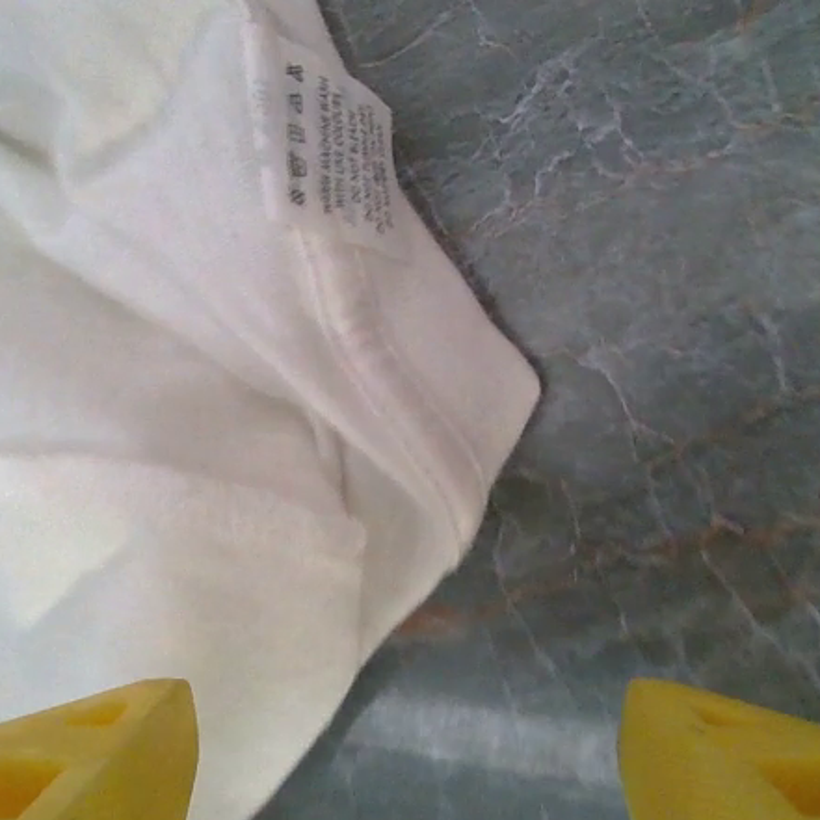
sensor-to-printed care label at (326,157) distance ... 11.0 centimeters
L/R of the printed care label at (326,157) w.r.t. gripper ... Left
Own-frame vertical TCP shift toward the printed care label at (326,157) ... Up
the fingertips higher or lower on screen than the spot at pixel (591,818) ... Higher
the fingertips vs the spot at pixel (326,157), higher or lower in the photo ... Lower
